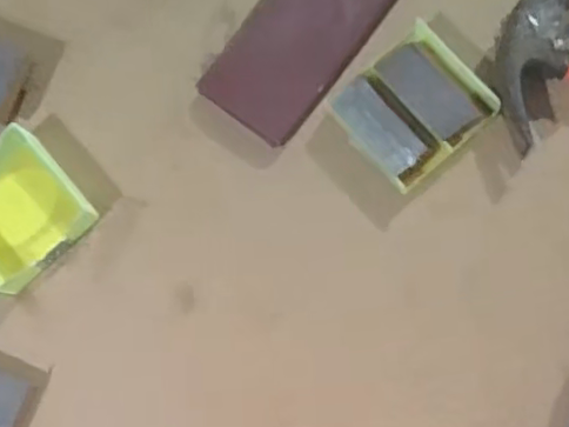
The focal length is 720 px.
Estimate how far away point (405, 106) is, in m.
0.36
